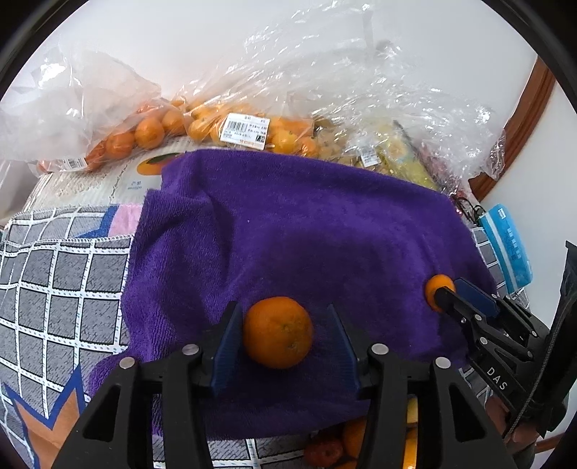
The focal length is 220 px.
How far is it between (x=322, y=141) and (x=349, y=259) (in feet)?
0.524

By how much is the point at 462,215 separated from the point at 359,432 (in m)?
0.373

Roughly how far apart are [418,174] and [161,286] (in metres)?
0.335

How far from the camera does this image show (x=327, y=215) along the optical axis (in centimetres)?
21.1

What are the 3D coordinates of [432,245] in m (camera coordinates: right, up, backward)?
(0.180, 0.006, -0.227)

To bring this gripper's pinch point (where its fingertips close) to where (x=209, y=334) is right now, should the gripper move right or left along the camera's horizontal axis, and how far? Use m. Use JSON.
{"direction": "left", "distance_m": 0.031}

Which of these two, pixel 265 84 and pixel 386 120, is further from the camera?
pixel 386 120

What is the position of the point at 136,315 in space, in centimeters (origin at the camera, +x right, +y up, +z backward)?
(-8.3, -3.6, -10.0)

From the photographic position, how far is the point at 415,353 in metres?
0.150

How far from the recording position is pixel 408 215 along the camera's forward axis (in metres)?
0.242

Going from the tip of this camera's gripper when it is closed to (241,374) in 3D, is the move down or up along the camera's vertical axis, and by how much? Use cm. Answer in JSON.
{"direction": "down", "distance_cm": 3.9}

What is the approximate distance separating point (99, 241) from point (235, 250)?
0.122 metres

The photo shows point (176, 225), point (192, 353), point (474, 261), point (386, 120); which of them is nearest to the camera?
point (192, 353)

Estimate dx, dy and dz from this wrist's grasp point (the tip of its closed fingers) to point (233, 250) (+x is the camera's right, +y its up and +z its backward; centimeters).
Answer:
(-3.8, 3.5, -3.5)

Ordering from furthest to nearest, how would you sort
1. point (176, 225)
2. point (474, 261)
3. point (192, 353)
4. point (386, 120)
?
1. point (386, 120)
2. point (474, 261)
3. point (176, 225)
4. point (192, 353)

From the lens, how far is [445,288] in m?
0.154

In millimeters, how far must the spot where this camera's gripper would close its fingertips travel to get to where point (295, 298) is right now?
27

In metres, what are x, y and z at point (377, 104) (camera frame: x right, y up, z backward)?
(0.127, 0.200, -0.236)

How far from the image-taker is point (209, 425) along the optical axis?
76mm

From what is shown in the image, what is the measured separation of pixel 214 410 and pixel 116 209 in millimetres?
184

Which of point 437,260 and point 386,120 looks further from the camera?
point 386,120

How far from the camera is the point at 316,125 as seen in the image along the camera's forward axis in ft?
0.859

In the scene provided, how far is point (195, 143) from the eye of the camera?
24.0 centimetres

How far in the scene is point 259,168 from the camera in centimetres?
19.0

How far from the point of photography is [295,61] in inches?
7.65

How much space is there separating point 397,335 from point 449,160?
0.916 ft

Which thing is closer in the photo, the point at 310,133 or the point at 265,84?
the point at 265,84
